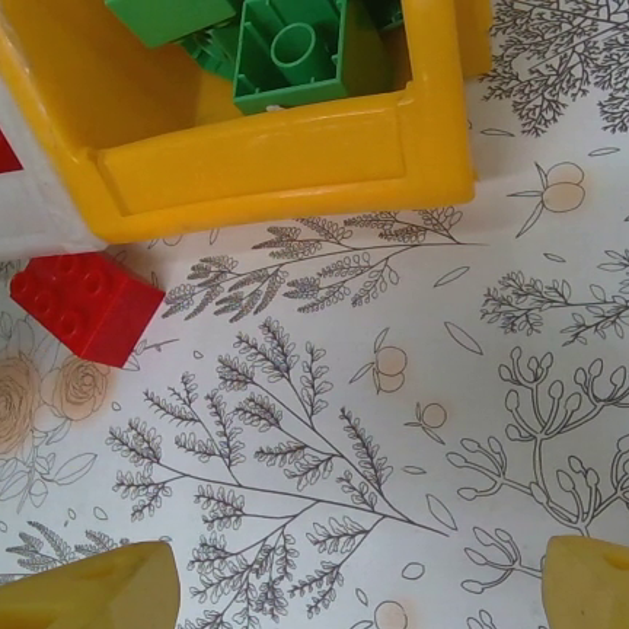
Is the width of the red lego located at <85, 299> smaller than 2 centimetres? Yes or no?
Answer:
No
Judging by the image, which way, down or up, should the red lego located at <85, 299> go to reach the yellow container located at <150, 188>?
Answer:
up
Image-space vertical direction of the green lego located at <309, 51> relative to the yellow container located at <150, 188>: up or down?
Answer:
up
Moving the red lego located at <85, 299> horizontally to reach the green lego located at <309, 51>: right or left?
Answer:
right
Is the yellow container located at <150, 188> found to the left or right of the green lego located at <309, 51> in this wrist-cam image?
Answer:
left
